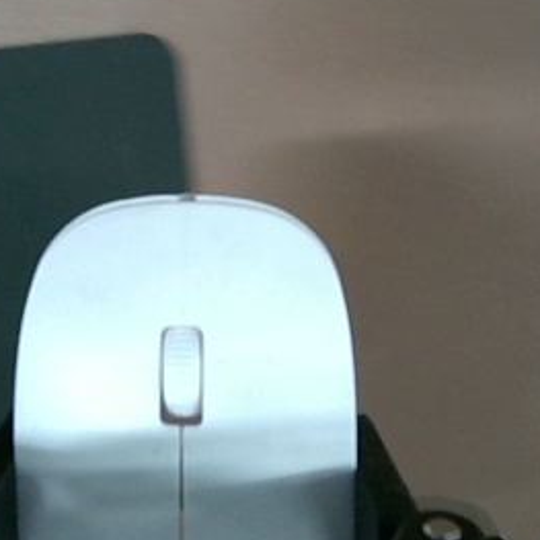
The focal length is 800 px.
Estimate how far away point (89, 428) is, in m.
0.129
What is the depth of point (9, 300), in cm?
24.4
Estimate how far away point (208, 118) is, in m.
0.229
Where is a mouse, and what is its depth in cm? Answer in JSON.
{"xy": [185, 438], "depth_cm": 12.9}
